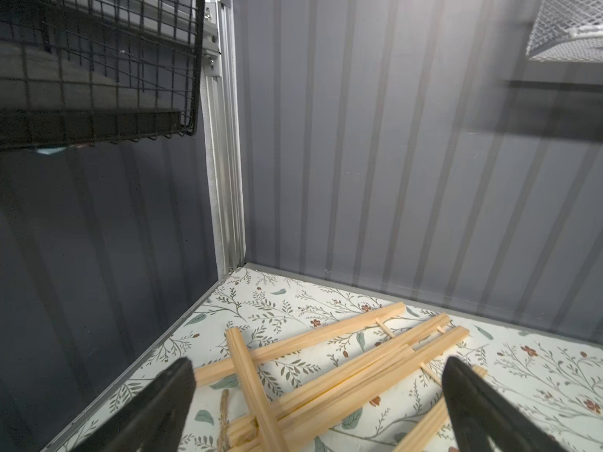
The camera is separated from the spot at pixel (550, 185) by 34 centimeters.
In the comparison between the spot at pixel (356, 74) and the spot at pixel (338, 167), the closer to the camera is the spot at pixel (356, 74).
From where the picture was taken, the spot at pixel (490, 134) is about 34 centimeters away.
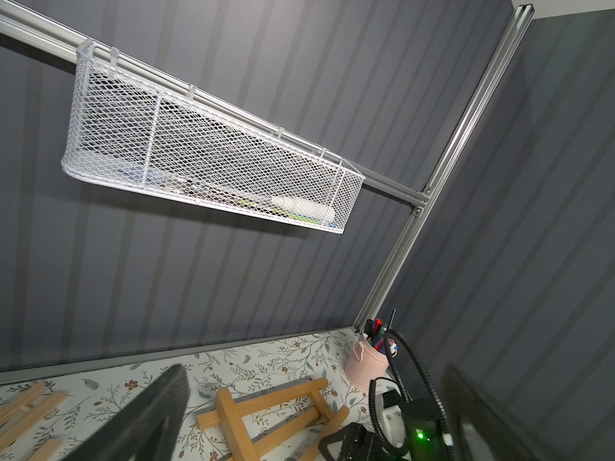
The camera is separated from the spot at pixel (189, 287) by 52 centimeters.
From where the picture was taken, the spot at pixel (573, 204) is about 53 centimeters away.
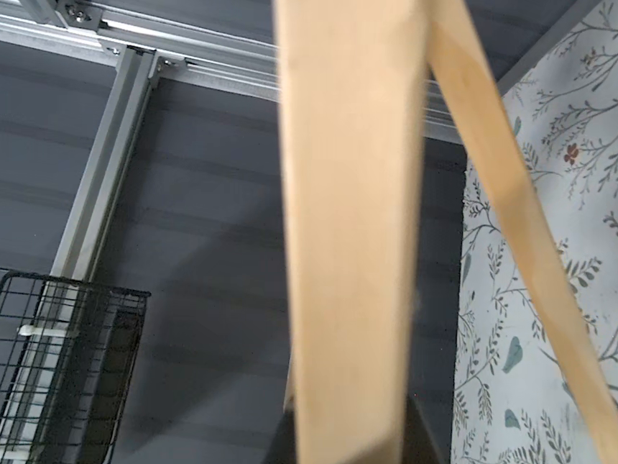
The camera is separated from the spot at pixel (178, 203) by 51 centimeters.
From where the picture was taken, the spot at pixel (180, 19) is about 48 centimeters away.
